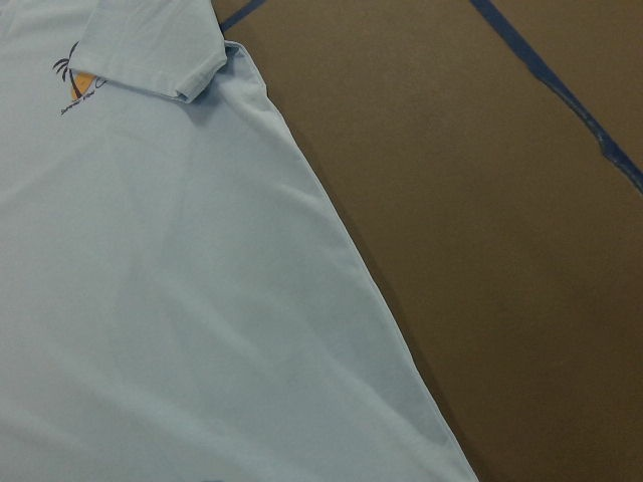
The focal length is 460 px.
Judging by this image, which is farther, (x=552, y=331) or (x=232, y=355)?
(x=232, y=355)

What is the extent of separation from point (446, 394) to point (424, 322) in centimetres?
4.1

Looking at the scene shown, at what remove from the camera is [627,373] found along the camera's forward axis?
9.28 inches

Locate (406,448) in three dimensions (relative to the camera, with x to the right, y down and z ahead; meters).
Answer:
(0.047, 0.116, 0.259)

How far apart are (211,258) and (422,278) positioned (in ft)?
0.491

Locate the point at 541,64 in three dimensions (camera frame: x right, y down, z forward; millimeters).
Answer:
(136, -109, 289)

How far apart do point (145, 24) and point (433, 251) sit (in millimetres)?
328

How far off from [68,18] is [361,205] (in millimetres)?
370

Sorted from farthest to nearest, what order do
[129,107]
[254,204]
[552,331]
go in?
1. [129,107]
2. [254,204]
3. [552,331]

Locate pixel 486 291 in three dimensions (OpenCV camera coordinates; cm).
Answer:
(9.4, 3.0, 26.8)

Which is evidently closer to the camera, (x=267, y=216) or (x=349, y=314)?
(x=349, y=314)

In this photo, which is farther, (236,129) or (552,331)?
(236,129)

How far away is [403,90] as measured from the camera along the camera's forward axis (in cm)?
31.6

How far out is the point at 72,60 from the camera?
17.02 inches

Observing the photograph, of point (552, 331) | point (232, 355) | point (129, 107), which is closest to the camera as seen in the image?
point (552, 331)

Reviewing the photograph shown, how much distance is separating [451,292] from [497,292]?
25mm

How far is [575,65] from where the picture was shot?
282mm

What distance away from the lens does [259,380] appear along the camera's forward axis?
29.8 cm

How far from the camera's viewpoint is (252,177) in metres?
0.337

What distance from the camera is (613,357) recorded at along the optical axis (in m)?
0.239

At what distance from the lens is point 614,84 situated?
272mm

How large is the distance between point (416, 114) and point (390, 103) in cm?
2.1

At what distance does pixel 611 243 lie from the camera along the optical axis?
253 millimetres
